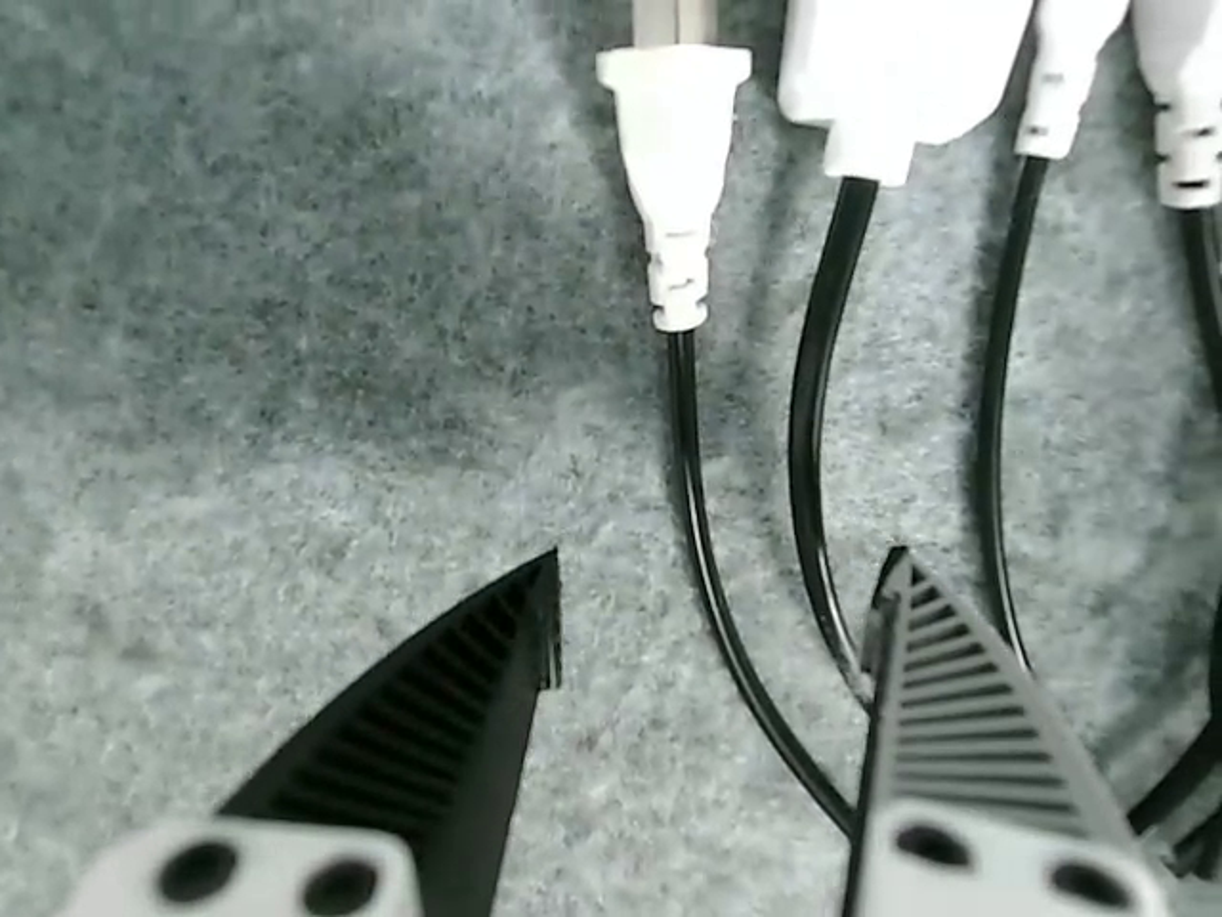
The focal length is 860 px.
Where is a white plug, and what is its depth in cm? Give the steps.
Location: (898, 75)
Edge pixels: (779, 92), (1003, 92)
Size in the image = 1003 - 779 = 224 px
Physical size: about 2.9 cm
Depth = focal length * physical size / size in the image = 860 * 2.9 / 224 = 11.1 cm
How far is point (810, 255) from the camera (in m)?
0.135
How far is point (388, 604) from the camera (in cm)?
14.6
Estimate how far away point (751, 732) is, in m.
0.153
